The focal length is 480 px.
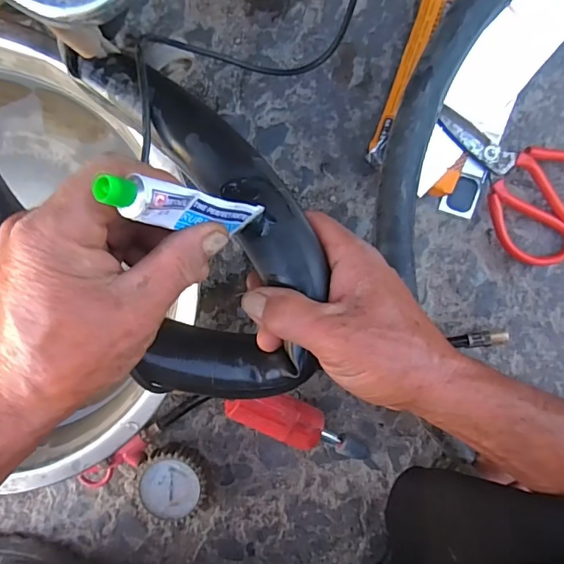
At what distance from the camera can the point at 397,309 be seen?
0.254m

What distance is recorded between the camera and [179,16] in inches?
17.68

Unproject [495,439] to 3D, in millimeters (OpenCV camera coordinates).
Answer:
(114, 84, 258)

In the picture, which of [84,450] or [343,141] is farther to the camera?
[343,141]

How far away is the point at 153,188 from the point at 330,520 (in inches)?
16.67

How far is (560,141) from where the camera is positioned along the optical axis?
1.448 ft

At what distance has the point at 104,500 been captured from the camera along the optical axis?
20.11 inches

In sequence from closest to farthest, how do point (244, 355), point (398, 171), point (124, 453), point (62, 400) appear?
point (62, 400) < point (244, 355) < point (398, 171) < point (124, 453)

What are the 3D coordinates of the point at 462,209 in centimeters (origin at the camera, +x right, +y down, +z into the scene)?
(16.8, -6.7, 44.9)

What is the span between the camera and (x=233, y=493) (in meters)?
0.501

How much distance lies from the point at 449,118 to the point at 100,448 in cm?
40.4

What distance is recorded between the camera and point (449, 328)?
1.539 ft

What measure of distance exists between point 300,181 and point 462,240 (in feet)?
0.537

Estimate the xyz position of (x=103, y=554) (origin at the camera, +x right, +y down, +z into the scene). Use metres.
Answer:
(-0.190, 0.289, 0.515)

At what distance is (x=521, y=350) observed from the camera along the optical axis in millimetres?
466

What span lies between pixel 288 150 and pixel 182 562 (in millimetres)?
442

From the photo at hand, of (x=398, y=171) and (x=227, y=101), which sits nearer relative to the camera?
(x=398, y=171)

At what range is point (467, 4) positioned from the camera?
0.373 meters

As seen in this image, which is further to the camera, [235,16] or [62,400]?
[235,16]

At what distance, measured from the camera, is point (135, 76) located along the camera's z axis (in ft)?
0.998

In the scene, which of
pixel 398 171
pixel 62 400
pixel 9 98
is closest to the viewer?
pixel 62 400

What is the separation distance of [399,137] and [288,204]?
159 millimetres

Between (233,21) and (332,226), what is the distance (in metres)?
0.273
